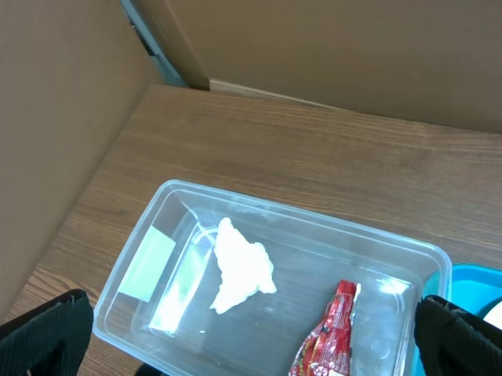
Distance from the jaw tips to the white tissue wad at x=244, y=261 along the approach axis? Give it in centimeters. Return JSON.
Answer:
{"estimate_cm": 24.6}
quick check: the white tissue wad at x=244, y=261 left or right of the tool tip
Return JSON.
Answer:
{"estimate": "left"}
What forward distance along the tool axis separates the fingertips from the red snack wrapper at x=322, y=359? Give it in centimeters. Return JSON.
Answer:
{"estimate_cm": 16.2}
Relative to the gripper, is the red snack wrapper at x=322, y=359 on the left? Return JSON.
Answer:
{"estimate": false}
